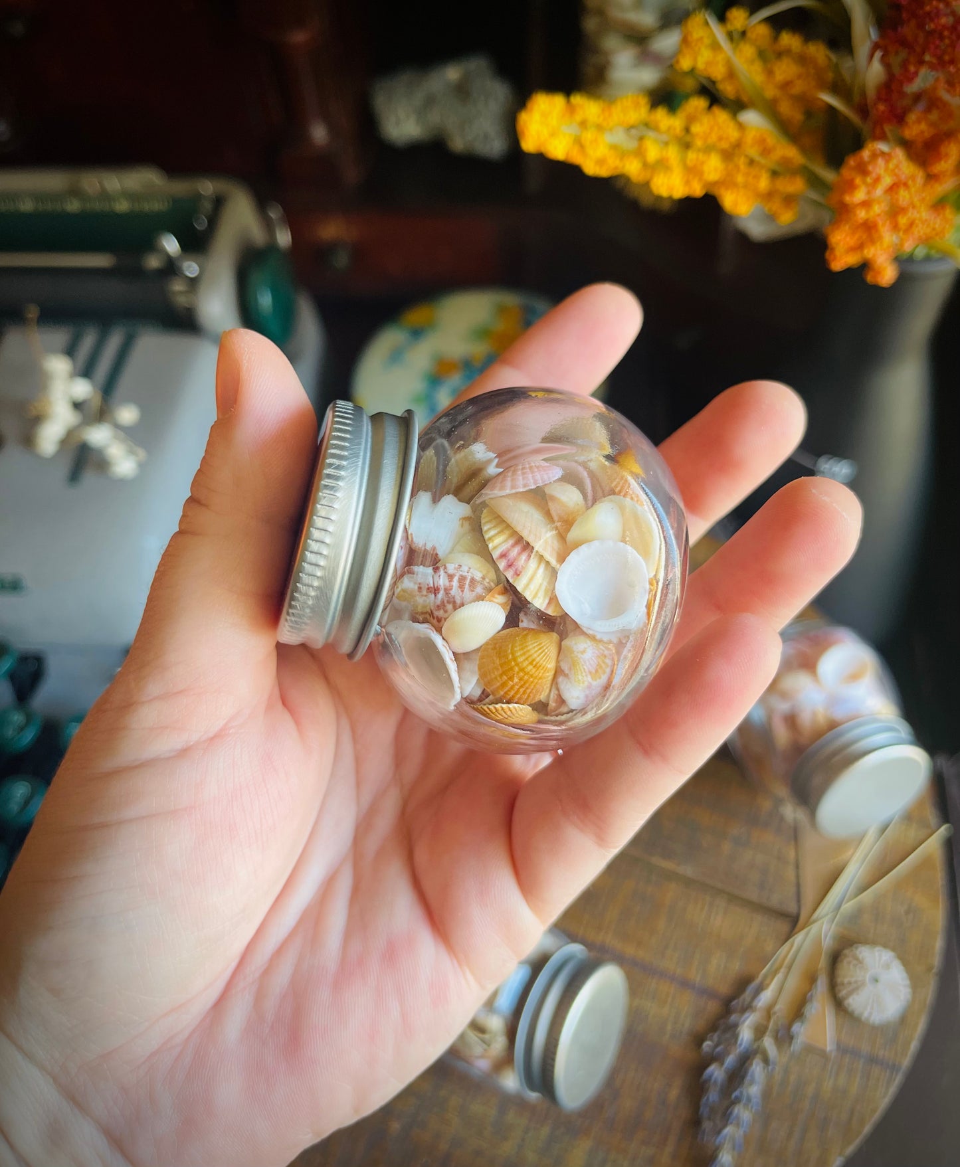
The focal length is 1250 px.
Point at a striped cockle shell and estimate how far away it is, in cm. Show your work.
Location: (520, 562)
Edge pixels: (483, 509), (559, 614)
Size in the image = √((559 − 483)² + (614 − 509)²) = 130 px
Real size ≈ 2.4 cm
Depth = focal length × real size / size in the image = 1250 × 2.4 / 130 = 23.1 cm
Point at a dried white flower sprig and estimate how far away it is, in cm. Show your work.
Location: (74, 419)
Edge pixels: (26, 313), (133, 476)
Size in the image = √((133 − 26)² + (476 − 313)²) = 195 px
Real size ≈ 5.8 cm
Depth = focal length × real size / size in the image = 1250 × 5.8 / 195 = 37.2 cm
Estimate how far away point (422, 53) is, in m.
0.449
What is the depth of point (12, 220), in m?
0.392
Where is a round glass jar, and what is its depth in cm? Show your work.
Location: (493, 564)
Edge pixels: (303, 518), (679, 606)
Size in the image = √((679 − 303)² + (606 − 518)²) = 386 px
Real size ≈ 7.2 cm
Depth = focal length × real size / size in the image = 1250 × 7.2 / 386 = 23.3 cm
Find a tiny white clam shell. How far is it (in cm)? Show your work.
Location: (604, 588)
Edge pixels: (580, 546), (628, 631)
Size in the image = √((628 − 580)² + (631 − 546)²) = 98 px
Real size ≈ 1.8 cm
Depth = focal length × real size / size in the image = 1250 × 1.8 / 98 = 23.0 cm
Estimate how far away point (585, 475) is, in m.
0.244
